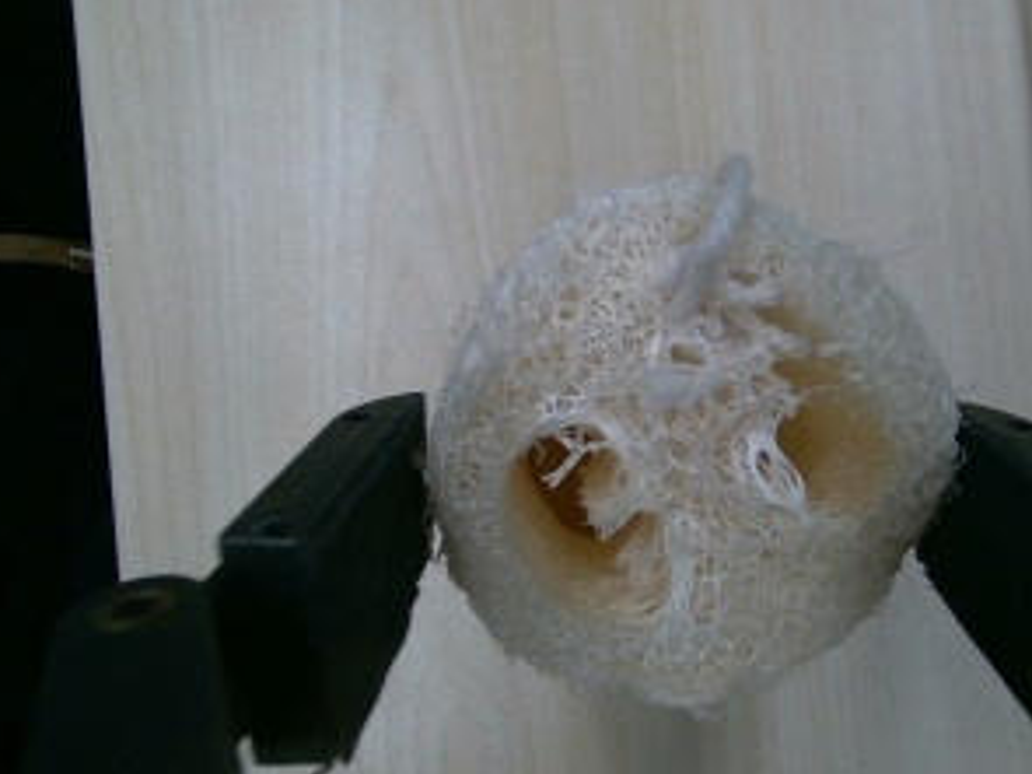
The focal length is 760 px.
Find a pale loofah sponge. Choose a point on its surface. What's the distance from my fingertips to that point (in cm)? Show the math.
Where the fingertips would meet: pixel (660, 429), depth: about 11.2 cm
Pale loofah sponge: pixel (690, 450), depth: about 7.3 cm
Forward = object depth - fingertip depth = 7.3 - 11.2 = -3.9 cm
Right of the fingertips: about 0.0 cm
Down from the fingertips: about 0.0 cm
Total distance = sqrt(forward^2 + right^2 + down^2) = sqrt((-3.9)^2 + 0.0^2 + 0.0^2) = 3.9 cm
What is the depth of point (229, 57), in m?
0.167
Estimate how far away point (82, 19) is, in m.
0.167
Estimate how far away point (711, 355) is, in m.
0.072
